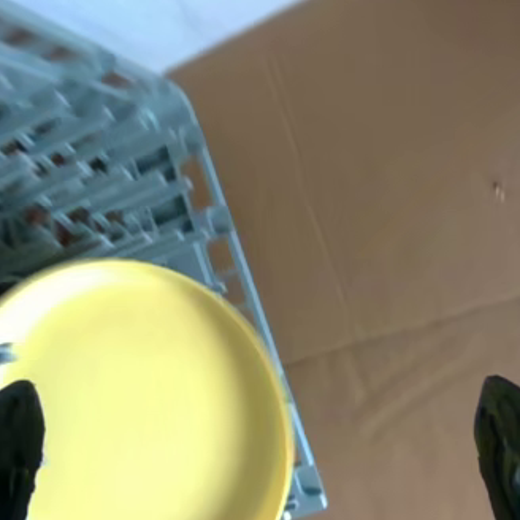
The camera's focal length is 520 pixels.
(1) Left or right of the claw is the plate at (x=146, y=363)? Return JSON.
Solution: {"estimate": "left"}
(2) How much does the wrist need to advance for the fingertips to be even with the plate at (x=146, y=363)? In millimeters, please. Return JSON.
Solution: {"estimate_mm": 200}
